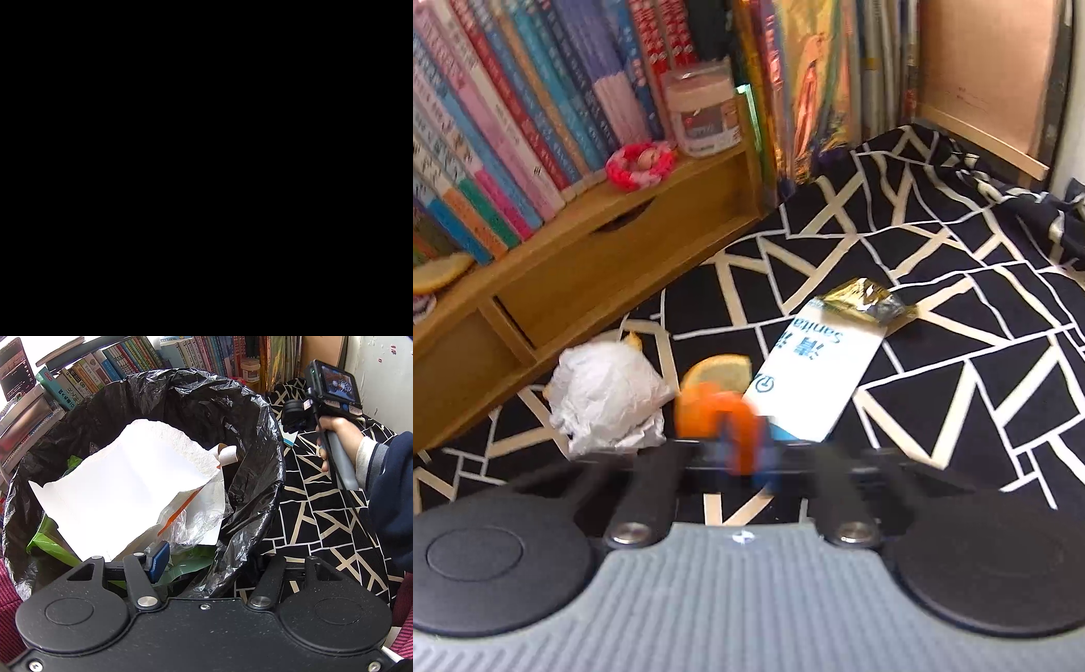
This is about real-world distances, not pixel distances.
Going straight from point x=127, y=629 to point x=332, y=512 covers 38 cm.
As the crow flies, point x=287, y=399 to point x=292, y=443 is 21 cm.
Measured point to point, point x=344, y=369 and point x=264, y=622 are 74 cm apart.
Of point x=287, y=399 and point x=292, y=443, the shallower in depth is point x=292, y=443.
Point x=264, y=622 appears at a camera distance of 5 cm.
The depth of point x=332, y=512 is 32 cm.
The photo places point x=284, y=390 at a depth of 52 cm.
